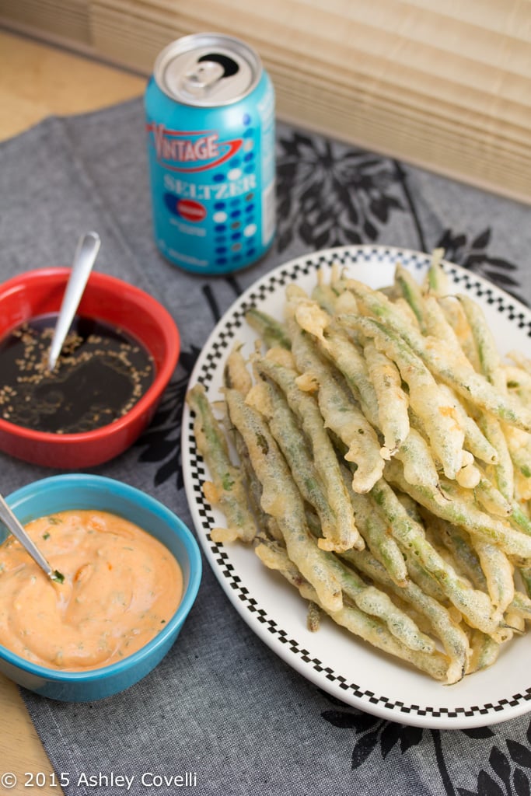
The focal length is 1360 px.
Input: Could you work out the distance between the metal spoon in red bowl at <73, 291> and the blue seltzer can at <211, 153>? Give it in centimeters. Roughly is fine.
Output: 10
Input: Can you estimate how wide the blue seltzer can at <211, 153> actually is? Give it in centimeters. Roughly is fine.
Output: 6
Input: Estimate the actual length of the blue seltzer can at <211, 153>. Give it in centimeters. Roughly is fine.
Output: 12
Input: the depth at the blue seltzer can at <211, 153>? Give it in centimeters. Roughly is fine.
Output: 66
